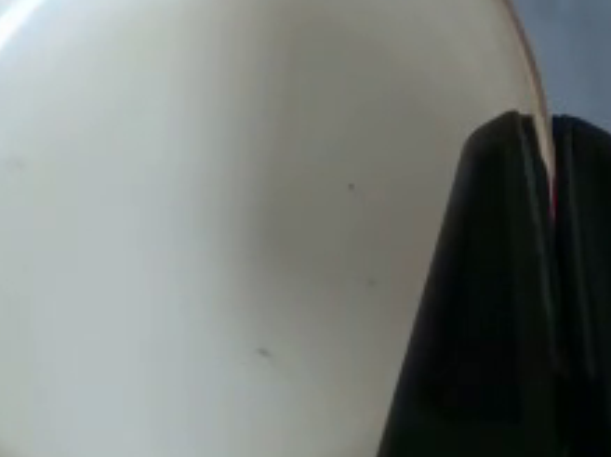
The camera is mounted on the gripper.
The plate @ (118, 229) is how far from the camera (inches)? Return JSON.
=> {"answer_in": 7.0}
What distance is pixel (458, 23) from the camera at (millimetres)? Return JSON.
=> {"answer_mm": 139}
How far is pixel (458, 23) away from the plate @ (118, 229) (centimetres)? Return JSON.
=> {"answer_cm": 7.7}
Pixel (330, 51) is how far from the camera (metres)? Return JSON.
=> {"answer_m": 0.159}
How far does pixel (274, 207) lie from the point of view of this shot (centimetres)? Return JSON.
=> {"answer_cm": 16.6}
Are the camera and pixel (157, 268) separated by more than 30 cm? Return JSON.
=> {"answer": false}
